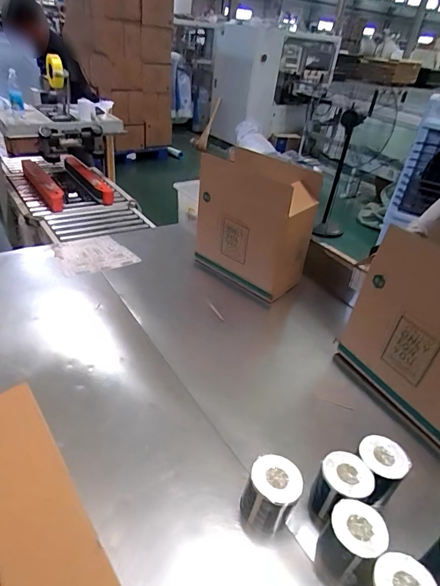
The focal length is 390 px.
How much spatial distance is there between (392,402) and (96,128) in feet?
6.623

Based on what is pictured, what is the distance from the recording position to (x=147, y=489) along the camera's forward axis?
0.797 m

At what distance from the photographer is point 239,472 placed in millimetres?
799

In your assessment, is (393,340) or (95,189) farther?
(95,189)

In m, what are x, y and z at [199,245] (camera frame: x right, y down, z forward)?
(-0.078, -0.182, 1.499)

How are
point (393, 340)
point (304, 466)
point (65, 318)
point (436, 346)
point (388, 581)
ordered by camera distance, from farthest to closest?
point (65, 318) → point (393, 340) → point (436, 346) → point (304, 466) → point (388, 581)

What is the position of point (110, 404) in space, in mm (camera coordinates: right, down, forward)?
(-288, 293, 1002)

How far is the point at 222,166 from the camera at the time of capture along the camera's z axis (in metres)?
1.290

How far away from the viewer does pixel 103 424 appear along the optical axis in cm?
94.3

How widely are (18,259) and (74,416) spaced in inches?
28.01

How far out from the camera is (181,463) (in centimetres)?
84.2

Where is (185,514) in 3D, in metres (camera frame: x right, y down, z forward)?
(-0.069, 0.436, 0.746)

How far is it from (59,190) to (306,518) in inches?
91.51

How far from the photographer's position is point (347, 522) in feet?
2.131

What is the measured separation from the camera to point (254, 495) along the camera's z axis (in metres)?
0.697

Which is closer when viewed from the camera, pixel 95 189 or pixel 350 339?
pixel 350 339

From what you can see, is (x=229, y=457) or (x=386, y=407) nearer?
(x=229, y=457)

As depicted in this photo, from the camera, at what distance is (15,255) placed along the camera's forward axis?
139.1 centimetres

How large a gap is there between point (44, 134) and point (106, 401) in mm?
1639

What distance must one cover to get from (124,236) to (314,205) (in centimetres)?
78.0

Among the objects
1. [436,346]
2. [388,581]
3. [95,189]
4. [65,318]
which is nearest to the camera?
[388,581]

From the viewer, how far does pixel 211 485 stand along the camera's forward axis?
785 mm

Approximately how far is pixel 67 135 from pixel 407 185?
75.68 inches
